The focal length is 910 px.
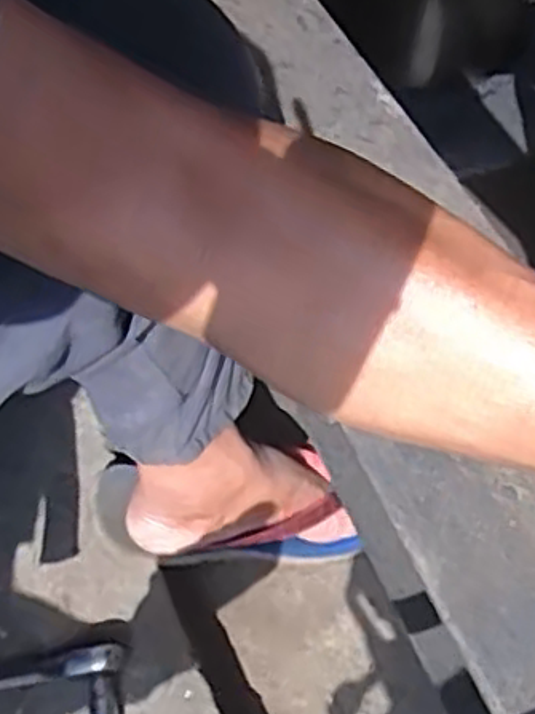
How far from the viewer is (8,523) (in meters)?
0.764

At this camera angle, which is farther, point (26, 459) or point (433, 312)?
point (26, 459)

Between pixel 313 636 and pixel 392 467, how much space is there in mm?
388

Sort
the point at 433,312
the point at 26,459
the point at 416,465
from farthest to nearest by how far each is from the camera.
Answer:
the point at 26,459 > the point at 416,465 > the point at 433,312

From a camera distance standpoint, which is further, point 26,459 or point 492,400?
point 26,459

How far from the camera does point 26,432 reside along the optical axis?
31.47 inches

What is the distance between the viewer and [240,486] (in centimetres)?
68.8

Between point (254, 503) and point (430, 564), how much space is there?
0.322m

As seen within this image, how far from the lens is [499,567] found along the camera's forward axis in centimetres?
39.5

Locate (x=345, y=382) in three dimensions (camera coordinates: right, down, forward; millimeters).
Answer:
(26, 8, 299)

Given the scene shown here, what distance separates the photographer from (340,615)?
2.533ft

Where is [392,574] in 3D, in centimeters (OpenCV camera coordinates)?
(7.2, 12.3, 52.3)

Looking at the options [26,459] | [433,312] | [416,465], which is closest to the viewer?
[433,312]

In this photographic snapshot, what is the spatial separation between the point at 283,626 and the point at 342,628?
4.9 centimetres

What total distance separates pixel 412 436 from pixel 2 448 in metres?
0.557

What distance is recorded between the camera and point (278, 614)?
30.61 inches

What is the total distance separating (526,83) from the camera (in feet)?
3.350

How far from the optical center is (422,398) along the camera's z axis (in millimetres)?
293

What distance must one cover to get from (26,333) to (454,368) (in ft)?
0.645

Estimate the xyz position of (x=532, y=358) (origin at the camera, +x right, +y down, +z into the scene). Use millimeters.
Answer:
(83, 1, 281)

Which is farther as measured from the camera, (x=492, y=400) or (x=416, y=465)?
(x=416, y=465)

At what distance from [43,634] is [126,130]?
1.747 ft

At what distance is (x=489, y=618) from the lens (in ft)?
1.259
